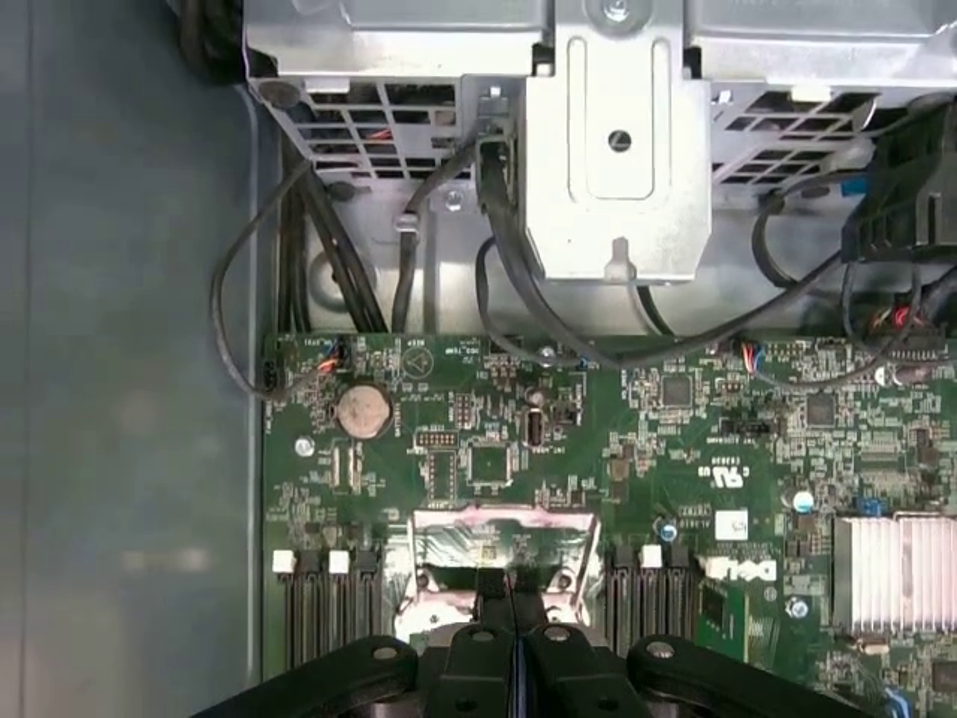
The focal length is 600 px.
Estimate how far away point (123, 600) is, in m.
0.14
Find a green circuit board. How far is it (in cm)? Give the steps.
Pixel: (693, 456)
Edge pixels: (264, 496), (840, 533)
Size in the image = sqrt((840 - 264)**2 + (533 - 496)**2) = 577 px
Actual size ~ 22.9 cm
Depth = focal length * actual size / size in the image = 600 * 22.9 / 577 = 23.8 cm
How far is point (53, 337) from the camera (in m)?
0.12
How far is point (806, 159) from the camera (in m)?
0.21
